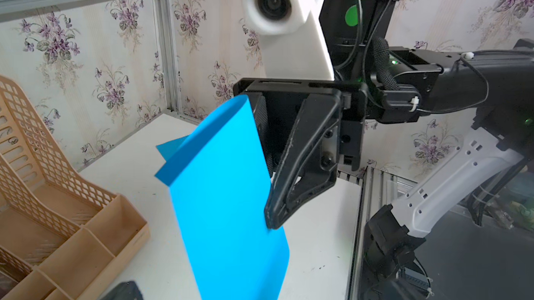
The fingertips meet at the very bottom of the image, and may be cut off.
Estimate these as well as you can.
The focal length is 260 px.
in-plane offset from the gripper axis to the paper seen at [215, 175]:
Left by 2 cm, then up by 4 cm.
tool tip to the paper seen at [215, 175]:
4 cm.
